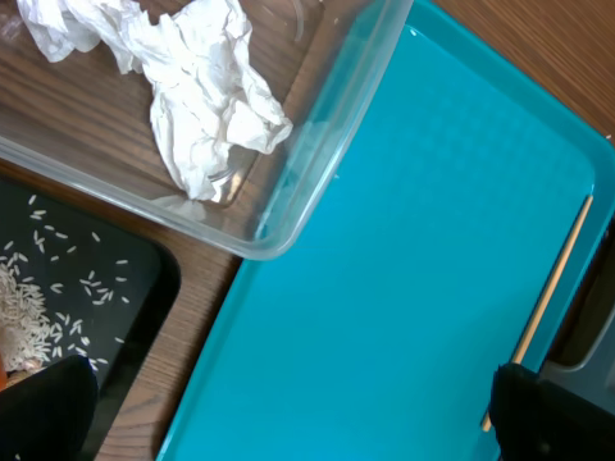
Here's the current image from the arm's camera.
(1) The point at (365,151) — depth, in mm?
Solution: about 312 mm
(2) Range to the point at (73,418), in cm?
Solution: about 8.5 cm
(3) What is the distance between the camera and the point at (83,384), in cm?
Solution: about 8.9 cm
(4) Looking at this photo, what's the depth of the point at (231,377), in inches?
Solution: about 11.9 in
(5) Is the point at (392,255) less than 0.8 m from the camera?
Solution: yes
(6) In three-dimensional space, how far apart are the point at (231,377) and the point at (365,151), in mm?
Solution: about 193 mm
